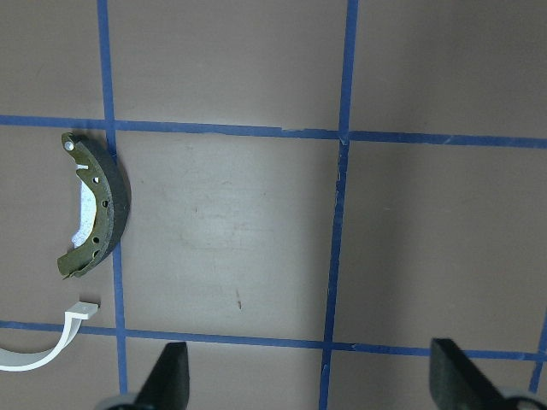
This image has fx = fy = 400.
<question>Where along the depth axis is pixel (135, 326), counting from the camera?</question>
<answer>Approximately 460 millimetres</answer>
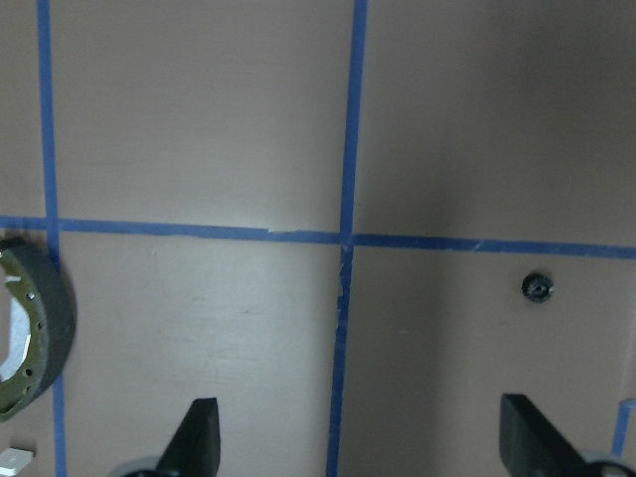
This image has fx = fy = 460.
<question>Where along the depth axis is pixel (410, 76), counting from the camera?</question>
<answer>Approximately 345 millimetres</answer>
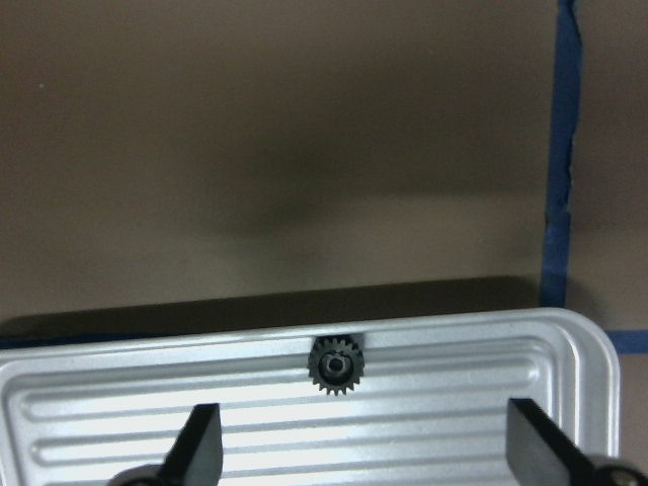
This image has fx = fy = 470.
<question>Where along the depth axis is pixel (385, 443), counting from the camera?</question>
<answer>Approximately 193 millimetres</answer>
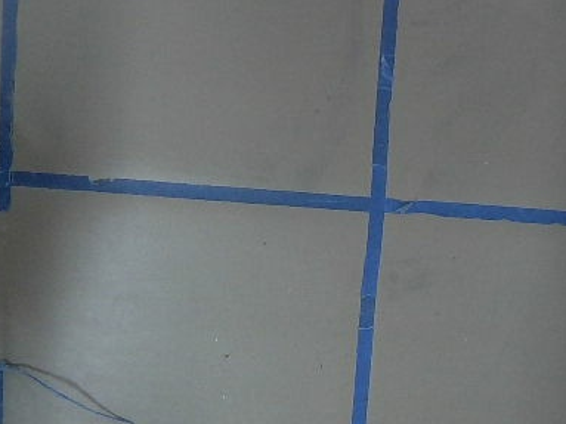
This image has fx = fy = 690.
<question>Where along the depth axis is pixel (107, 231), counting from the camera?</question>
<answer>Approximately 467 millimetres</answer>
